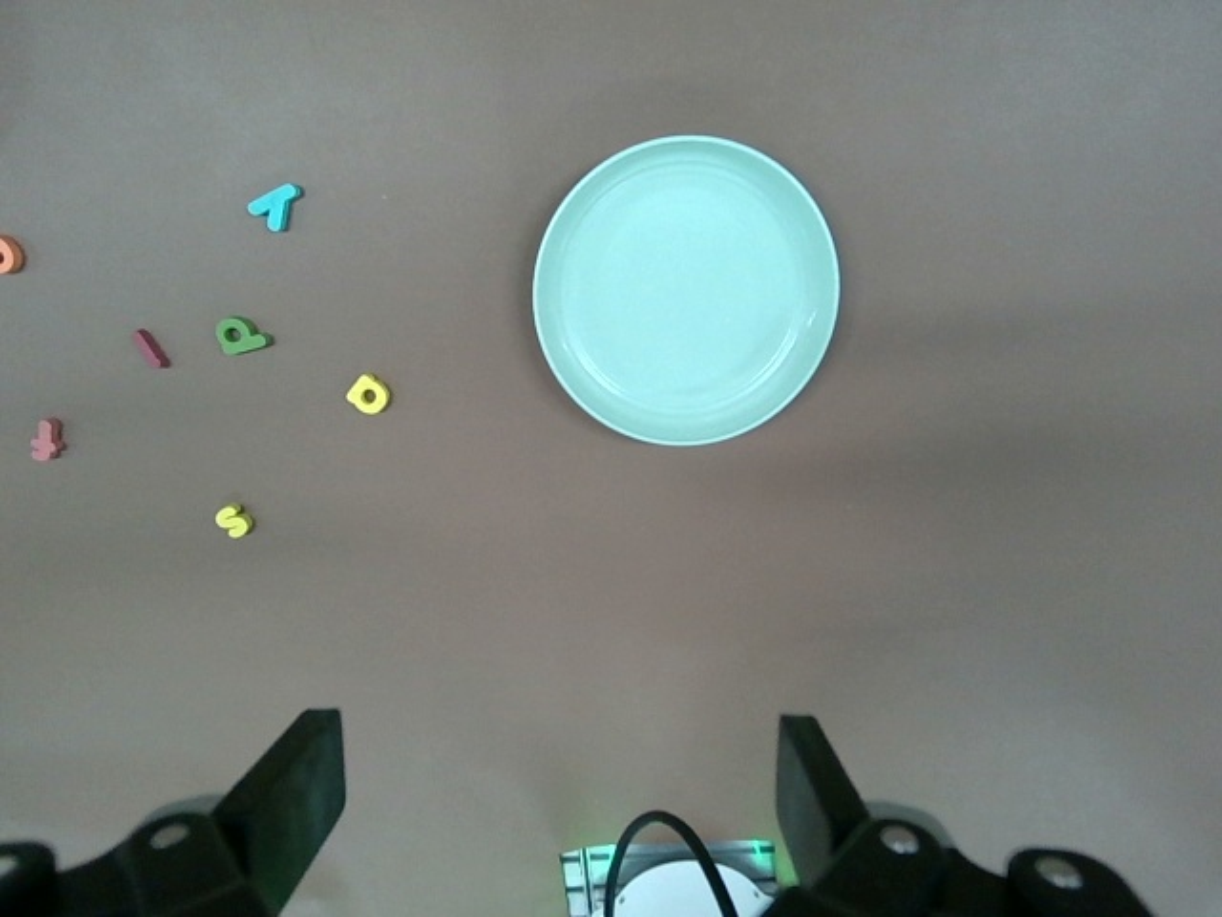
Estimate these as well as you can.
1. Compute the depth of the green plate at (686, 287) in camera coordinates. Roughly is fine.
Roughly 50 cm.
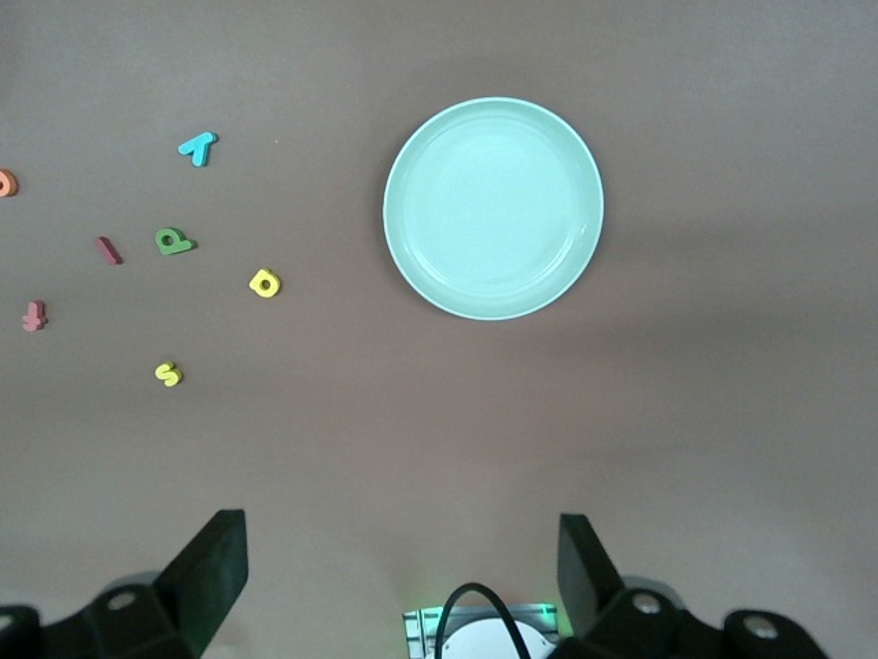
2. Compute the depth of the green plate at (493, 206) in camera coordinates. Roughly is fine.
Roughly 50 cm.
